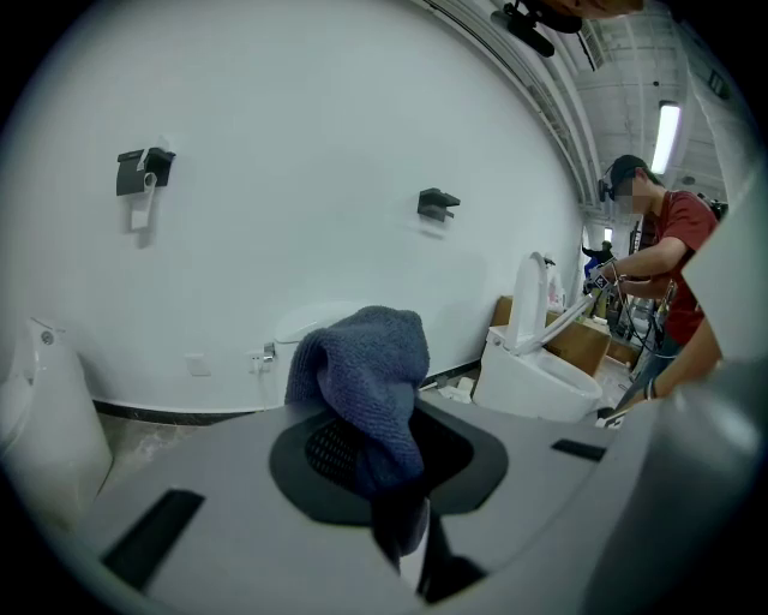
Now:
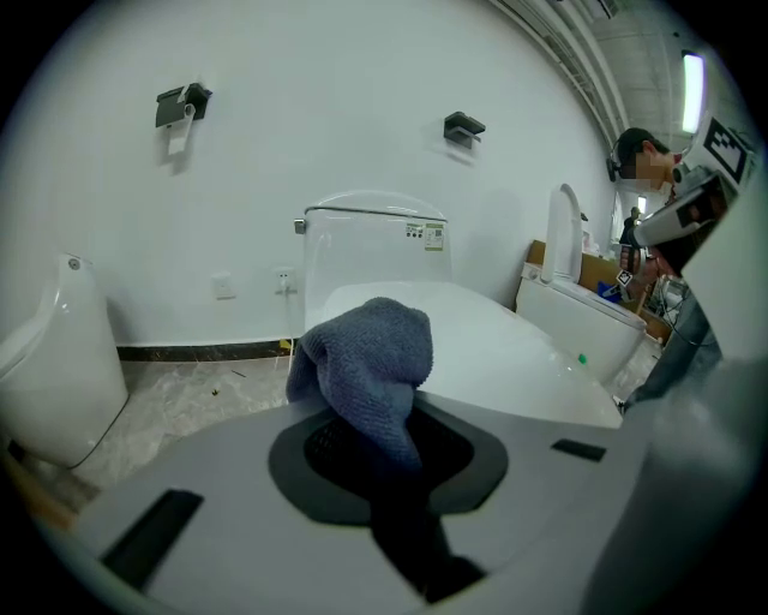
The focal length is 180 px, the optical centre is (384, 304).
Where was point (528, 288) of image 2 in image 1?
[492, 354]
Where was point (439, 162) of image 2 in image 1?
[411, 241]
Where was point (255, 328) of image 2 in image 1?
[230, 401]
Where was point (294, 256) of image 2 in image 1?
[266, 340]
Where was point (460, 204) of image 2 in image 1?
[429, 279]
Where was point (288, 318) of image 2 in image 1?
[262, 394]
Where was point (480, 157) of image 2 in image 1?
[452, 229]
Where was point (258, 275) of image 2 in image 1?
[231, 357]
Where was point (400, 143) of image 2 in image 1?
[373, 225]
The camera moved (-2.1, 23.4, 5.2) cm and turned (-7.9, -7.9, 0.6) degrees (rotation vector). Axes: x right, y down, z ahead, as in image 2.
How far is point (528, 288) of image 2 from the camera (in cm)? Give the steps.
Match in image 1: (492, 354)
Lens distortion: too large to triangulate
Depth by eye ≈ 80.2 cm
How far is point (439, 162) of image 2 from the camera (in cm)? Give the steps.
Match in image 1: (411, 241)
Lens distortion: too large to triangulate
Depth by eye ≈ 65.3 cm
